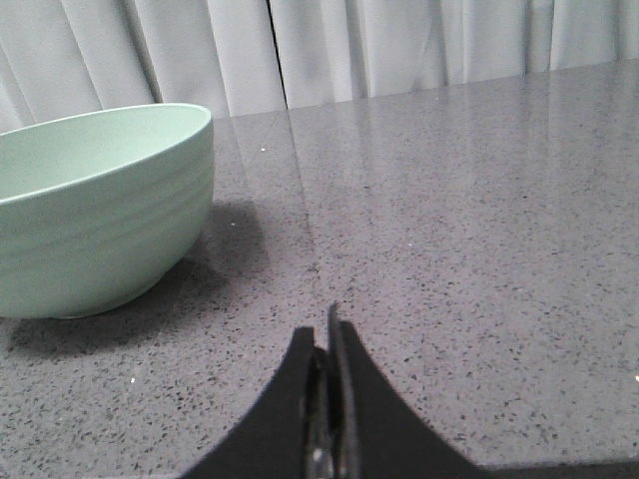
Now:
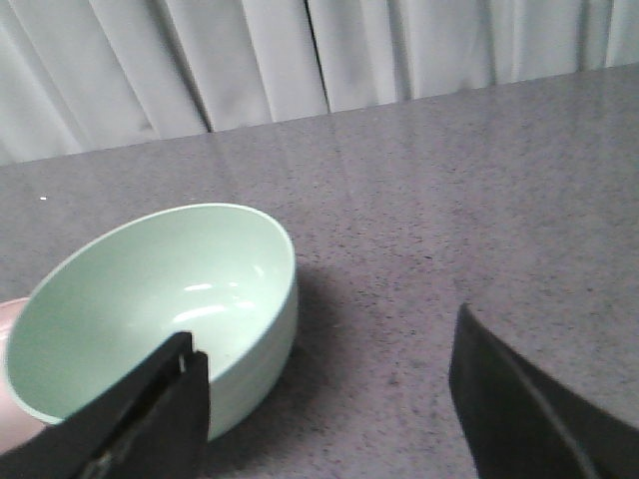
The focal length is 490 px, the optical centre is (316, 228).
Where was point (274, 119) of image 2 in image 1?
[231, 112]
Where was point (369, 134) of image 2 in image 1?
[324, 119]
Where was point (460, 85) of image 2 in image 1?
[414, 84]
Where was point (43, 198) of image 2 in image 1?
out of view
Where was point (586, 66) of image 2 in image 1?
[532, 68]
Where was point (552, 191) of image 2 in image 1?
[497, 142]
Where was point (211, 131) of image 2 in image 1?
hidden
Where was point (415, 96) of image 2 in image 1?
[371, 95]
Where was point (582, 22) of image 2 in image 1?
[526, 26]
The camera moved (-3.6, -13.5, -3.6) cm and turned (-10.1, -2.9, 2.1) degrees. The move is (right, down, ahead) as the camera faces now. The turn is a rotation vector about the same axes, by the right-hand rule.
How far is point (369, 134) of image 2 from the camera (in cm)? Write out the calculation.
Match in image 1: (324, 119)
Lens distortion: small
With the camera's turn undone = (324, 119) rotated by (10.1, 2.9, -2.1) degrees = (344, 23)
Disparity in y = 23 - 134 = -111 px
Pixels from centre = 23 - 228 = -205 px
Depth = (focal length * move down - pixels from centre * move ahead) / disparity = (490 * (-13.5) - (-205) * (-3.6)) / (-111) = (-6615 - 738) / (-111) = -7353 / (-111) = 66.2 cm
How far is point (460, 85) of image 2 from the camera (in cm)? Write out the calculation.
Match in image 1: (414, 84)
Lens distortion: small
With the camera's turn undone = (414, 84) rotated by (10.1, 2.9, -2.1) degrees = (441, -23)
Disparity in y = -23 - 85 = -108 px
Pixels from centre = -23 - 228 = -251 px
Depth = (focal length * move down - pixels from centre * move ahead) / disparity = (490 * (-13.5) - (-251) * (-3.6)) / (-108) = (-6615 - 903.6) / (-108) = -7518.6 / (-108) = 69.6 cm
